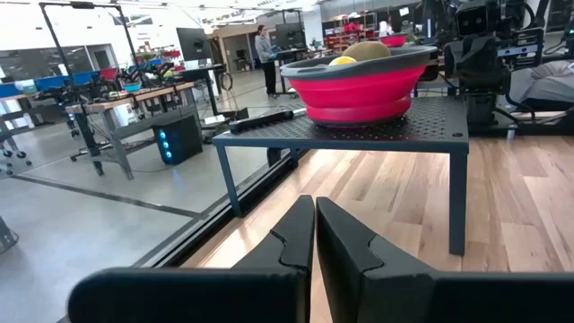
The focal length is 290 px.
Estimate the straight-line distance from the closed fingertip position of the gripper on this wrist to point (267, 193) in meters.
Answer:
0.41

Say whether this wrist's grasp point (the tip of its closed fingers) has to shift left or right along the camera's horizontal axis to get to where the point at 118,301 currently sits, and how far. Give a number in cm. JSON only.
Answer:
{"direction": "left", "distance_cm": 3.1}

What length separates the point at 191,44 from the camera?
3.89 meters

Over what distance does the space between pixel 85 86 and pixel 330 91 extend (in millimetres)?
3627

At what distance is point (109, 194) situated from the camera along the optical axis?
2908mm

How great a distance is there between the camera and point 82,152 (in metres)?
4.07

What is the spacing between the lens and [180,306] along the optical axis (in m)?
0.04

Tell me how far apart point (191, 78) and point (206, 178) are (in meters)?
1.86

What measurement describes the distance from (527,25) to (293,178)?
0.48 m

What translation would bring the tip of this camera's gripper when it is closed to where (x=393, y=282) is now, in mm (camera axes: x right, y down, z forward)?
(7, 0, -63)

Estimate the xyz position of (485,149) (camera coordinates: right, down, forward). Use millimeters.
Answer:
(352, -27, 516)

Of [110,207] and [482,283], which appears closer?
[482,283]

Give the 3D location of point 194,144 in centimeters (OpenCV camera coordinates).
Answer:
(-120.5, -24.6, 368.0)

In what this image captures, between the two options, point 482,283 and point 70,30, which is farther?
point 70,30

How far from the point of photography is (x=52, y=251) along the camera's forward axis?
2.07 metres

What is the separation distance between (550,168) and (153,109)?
155.64 inches

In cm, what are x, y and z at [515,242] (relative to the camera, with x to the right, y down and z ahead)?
(23.6, 8.2, 30.0)

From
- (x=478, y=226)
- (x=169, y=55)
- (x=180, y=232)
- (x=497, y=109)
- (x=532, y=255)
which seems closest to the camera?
(x=532, y=255)

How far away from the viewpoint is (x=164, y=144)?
340.4 centimetres

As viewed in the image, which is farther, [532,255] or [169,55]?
[169,55]

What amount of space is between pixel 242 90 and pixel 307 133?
5436 mm

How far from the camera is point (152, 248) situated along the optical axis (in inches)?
75.38

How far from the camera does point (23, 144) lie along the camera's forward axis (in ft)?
15.15

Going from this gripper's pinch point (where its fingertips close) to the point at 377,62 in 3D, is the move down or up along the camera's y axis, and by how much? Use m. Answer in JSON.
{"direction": "up", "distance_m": 0.135}

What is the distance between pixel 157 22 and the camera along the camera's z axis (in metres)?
3.90

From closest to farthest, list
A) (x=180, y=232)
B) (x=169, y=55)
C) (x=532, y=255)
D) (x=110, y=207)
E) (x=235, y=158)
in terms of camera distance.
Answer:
(x=532, y=255), (x=180, y=232), (x=110, y=207), (x=235, y=158), (x=169, y=55)

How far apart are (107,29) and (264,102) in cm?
251.7
